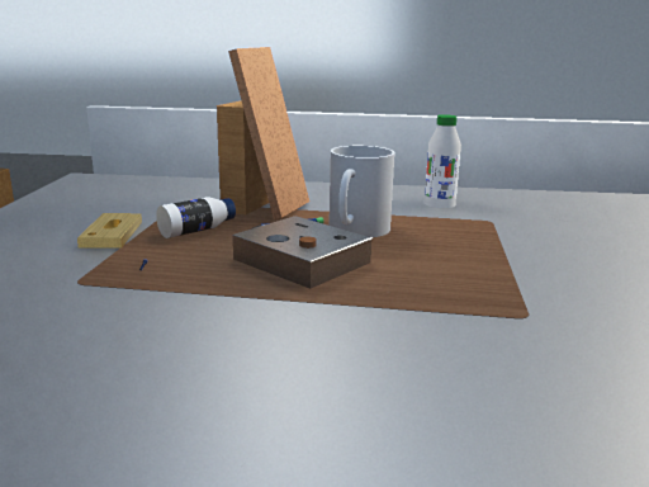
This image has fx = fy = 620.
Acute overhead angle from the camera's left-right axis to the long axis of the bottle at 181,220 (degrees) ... 41 deg
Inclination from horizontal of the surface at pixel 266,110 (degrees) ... 74 deg
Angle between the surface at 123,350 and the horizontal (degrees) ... 0 deg
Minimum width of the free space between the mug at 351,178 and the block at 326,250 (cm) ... 2.5 centimeters
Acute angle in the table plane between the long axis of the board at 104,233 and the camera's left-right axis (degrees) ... 88 deg
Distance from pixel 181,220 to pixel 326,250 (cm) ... 21.8 centimeters
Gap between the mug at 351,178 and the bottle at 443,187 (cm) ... 12.3 centimeters
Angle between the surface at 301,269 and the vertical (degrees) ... 0 deg
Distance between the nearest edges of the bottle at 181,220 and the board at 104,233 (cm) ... 3.2 centimeters
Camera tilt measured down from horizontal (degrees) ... 20 deg
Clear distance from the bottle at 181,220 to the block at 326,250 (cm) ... 9.3 centimeters
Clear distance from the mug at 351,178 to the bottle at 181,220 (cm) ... 12.9 centimeters
